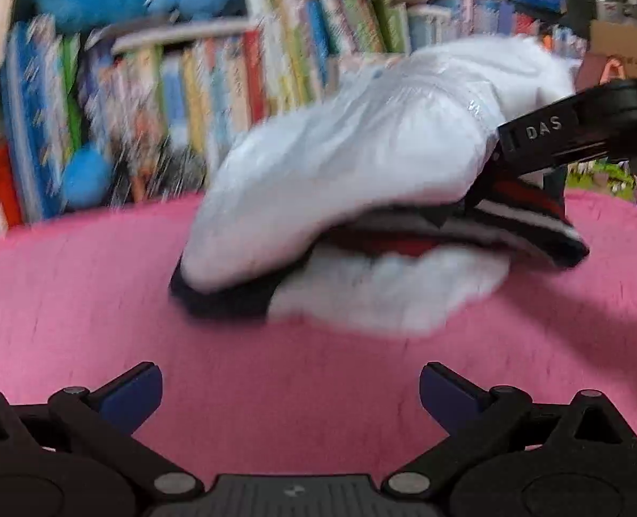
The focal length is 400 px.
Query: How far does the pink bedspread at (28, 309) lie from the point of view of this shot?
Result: 28.3 centimetres
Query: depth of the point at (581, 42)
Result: 56.3 centimetres
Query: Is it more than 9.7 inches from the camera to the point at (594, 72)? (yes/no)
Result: yes
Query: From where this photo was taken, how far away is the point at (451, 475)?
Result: 6.2 centimetres
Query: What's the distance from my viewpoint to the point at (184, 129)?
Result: 52.1 centimetres
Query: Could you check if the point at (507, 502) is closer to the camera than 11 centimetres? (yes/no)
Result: yes
